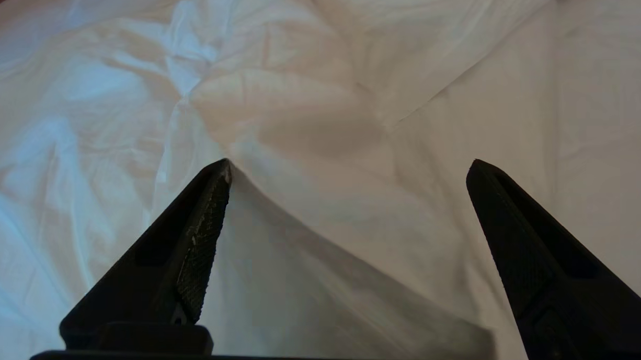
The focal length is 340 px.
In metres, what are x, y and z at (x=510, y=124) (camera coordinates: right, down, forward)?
(0.181, -0.053, 0.323)

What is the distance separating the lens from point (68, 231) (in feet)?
1.236

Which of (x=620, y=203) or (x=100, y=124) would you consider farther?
(x=100, y=124)

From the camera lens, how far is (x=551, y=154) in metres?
0.350

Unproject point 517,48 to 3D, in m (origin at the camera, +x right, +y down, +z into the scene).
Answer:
(0.216, -0.144, 0.372)

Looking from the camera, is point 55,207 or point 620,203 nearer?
point 620,203

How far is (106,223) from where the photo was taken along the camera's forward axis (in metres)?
0.359

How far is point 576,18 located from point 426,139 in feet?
1.089

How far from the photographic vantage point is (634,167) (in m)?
0.329

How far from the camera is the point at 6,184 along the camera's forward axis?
44.5cm

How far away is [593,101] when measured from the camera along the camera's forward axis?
38.2cm

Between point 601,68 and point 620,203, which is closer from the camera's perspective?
point 620,203

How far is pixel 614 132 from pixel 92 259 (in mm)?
560

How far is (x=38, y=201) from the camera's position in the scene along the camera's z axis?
413 mm

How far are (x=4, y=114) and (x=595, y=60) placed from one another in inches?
34.59

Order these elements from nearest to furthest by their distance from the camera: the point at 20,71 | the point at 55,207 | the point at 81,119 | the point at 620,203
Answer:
the point at 620,203, the point at 55,207, the point at 81,119, the point at 20,71

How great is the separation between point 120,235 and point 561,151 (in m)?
0.463

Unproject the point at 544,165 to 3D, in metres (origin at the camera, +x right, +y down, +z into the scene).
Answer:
(0.215, -0.014, 0.325)

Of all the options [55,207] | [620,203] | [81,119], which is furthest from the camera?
[81,119]

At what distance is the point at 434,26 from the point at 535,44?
0.126 metres

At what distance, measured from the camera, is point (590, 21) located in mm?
454

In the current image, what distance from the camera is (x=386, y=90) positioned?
0.363 metres

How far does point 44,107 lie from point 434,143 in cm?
60.8
